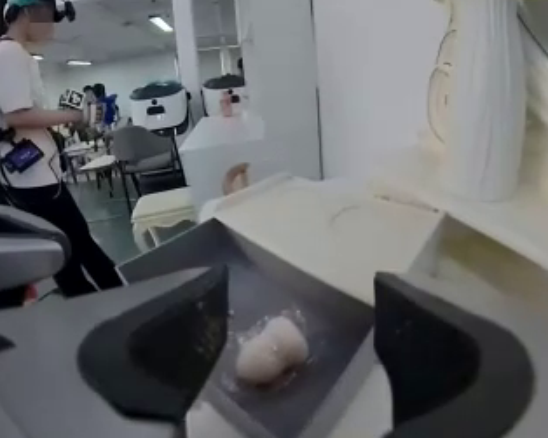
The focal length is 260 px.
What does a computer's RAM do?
It temporarily holds the data and programs that the computer is using.
which one is more distant the spot at (269, 349) or the surface at (102, 177)
Reply in plain English.
The surface at (102, 177) is more distant.
From the camera's viewpoint, is the surface at (438, 145) closer in than the surface at (290, 163)? (yes/no)
yes
Can you tell me which is farther away, the surface at (431, 311) or the surface at (241, 175)? Reply in plain English.
The surface at (241, 175).
farther from camera: the surface at (285, 116) or the surface at (461, 126)? Reply in plain English.
The surface at (285, 116) lies farther out.
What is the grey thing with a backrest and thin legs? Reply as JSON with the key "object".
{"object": "chair"}
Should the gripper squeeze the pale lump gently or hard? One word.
Gently
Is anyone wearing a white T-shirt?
Yes, the person on the left is wearing one.
